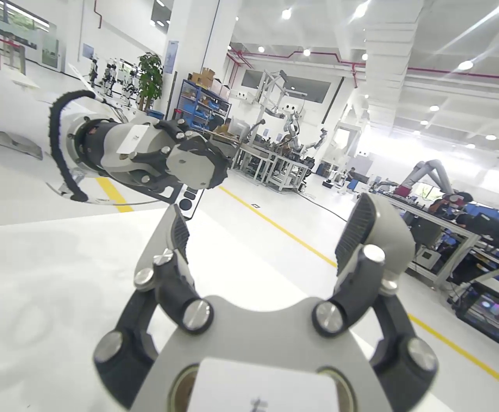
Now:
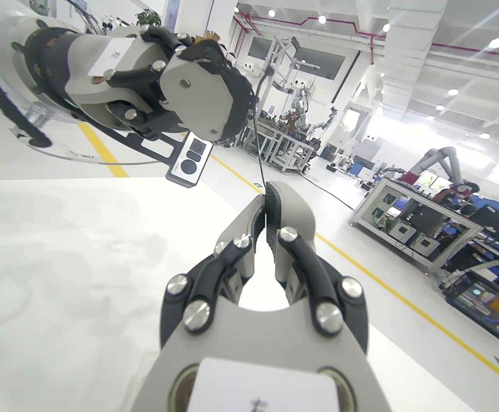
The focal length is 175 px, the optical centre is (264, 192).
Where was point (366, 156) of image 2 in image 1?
[360, 171]
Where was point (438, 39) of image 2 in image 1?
[412, 64]
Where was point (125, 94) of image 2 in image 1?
[142, 166]
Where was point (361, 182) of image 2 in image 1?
[358, 197]
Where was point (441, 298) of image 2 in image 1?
[451, 313]
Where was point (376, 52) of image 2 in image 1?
[358, 77]
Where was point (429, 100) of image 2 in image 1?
[413, 117]
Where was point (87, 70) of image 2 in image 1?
[116, 148]
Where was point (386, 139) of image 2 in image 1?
[378, 154]
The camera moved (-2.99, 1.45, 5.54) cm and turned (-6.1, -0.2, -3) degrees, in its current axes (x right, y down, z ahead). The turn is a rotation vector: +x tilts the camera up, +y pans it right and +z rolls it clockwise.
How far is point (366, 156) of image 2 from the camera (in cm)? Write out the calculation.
In image 1: (360, 171)
Lens distortion: small
Corrected for the turn = (360, 171) rotated by (6.1, 0.2, 3) degrees = (364, 157)
Parallax in x = 364 − 366 = -2 px, too small to triangulate
Depth ≈ 578.6 cm
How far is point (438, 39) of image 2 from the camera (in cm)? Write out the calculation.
In image 1: (412, 64)
Lens distortion: small
Corrected for the turn = (412, 64) rotated by (6.1, 0.2, 3) degrees = (434, 41)
Parallax in x = 434 − 438 = -4 px, too small to triangulate
Depth ≈ 378.6 cm
